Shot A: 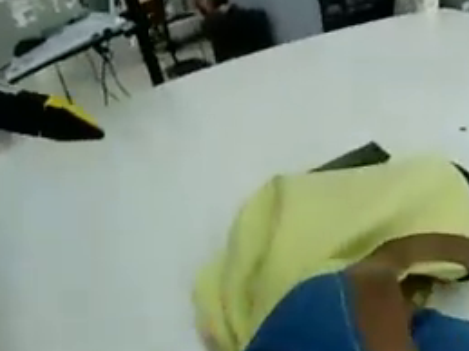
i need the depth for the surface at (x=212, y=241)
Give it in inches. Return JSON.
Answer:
{"answer_in": 12.0}
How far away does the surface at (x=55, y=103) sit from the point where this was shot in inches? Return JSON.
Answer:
{"answer_in": 9.8}
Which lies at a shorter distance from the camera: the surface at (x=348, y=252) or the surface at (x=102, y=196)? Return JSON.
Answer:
{"answer": "surface at (x=348, y=252)"}
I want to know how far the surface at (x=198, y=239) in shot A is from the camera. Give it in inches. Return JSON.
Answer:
{"answer_in": 12.2}
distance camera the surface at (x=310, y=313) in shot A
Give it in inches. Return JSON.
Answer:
{"answer_in": 5.1}
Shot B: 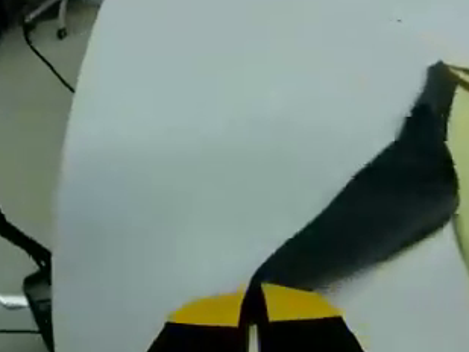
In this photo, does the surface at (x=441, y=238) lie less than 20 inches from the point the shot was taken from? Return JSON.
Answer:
{"answer": true}
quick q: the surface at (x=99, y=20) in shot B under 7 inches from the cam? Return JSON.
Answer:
{"answer": false}
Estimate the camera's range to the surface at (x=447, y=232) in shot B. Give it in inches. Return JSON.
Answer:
{"answer_in": 10.2}
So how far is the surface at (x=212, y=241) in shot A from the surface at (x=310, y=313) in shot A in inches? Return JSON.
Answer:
{"answer_in": 7.1}
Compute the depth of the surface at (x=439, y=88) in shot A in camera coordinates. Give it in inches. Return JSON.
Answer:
{"answer_in": 18.1}
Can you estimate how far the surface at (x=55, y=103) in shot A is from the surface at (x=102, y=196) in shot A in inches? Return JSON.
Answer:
{"answer_in": 6.8}
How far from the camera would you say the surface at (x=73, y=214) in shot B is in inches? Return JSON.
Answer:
{"answer_in": 10.5}
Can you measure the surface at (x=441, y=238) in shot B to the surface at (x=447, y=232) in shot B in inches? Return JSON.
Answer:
{"answer_in": 0.4}
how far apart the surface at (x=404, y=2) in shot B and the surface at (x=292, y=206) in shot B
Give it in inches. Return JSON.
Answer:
{"answer_in": 18.9}
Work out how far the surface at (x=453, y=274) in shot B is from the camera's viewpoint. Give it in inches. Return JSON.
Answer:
{"answer_in": 9.4}
